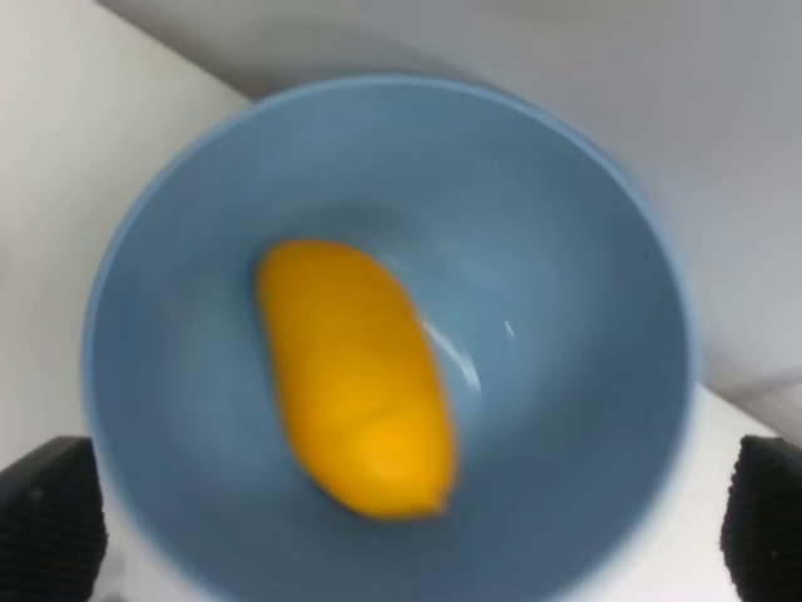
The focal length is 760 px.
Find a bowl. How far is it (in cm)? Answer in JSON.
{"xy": [519, 241], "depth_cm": 30.2}
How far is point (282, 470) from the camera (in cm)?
28.5
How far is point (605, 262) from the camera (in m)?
0.276
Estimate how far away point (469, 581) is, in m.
0.245
